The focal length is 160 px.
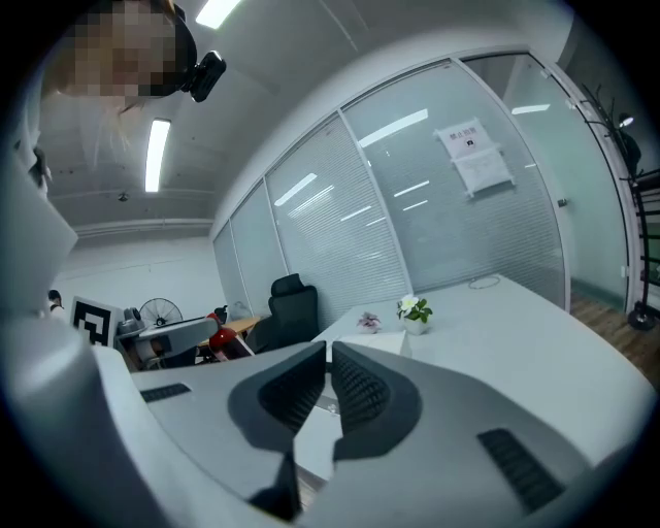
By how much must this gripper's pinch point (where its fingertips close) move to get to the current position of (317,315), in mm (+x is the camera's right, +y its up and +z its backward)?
(-130, -376, -1205)

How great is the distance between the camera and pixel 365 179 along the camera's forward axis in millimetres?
1027

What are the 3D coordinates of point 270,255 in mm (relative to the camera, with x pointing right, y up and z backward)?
(-702, 117, -1687)

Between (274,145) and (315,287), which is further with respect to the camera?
(274,145)

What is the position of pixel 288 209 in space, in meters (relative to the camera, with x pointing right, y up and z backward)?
(-0.444, 0.555, -1.468)

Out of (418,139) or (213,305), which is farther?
(213,305)

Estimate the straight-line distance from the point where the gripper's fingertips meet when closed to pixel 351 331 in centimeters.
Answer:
69.7

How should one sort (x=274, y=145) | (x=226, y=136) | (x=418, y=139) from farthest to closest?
(x=226, y=136) > (x=274, y=145) > (x=418, y=139)

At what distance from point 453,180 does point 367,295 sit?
3.162 feet

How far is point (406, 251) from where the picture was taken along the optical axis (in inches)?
37.83

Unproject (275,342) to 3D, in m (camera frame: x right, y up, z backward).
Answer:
(-0.529, -0.719, -1.315)

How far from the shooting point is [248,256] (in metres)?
1.98

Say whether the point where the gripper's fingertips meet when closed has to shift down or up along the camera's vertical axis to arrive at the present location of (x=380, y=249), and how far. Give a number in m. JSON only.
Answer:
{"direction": "up", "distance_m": 0.167}

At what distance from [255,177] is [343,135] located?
128.0cm

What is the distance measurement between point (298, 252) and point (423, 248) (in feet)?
3.46

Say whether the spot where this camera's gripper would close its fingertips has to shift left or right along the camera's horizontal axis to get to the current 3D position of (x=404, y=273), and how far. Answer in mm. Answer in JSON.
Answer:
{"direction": "right", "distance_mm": 475}

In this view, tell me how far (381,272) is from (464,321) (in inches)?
25.55

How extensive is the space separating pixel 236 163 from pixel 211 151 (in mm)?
754

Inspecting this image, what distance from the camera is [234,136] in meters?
1.97

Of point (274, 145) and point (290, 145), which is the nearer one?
point (290, 145)

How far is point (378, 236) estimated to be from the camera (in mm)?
1037

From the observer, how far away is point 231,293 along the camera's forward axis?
250.8 centimetres

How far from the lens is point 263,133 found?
1.59m

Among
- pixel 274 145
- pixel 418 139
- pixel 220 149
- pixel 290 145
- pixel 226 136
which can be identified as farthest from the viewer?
pixel 220 149

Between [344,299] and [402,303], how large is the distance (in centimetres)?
75.6

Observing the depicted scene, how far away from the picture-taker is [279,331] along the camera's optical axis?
1352 millimetres

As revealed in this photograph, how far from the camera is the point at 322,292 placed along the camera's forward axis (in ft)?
4.48
